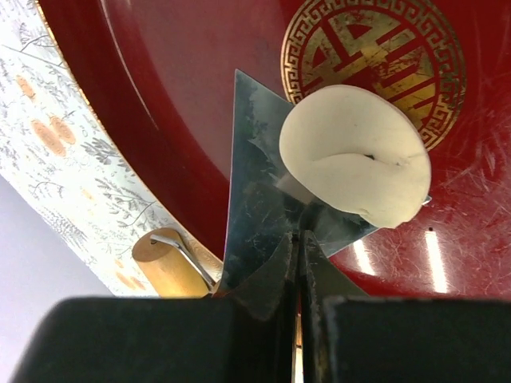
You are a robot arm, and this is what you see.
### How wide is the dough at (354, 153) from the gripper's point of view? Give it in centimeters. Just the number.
5.6

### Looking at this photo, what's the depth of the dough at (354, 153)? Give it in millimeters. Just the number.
121

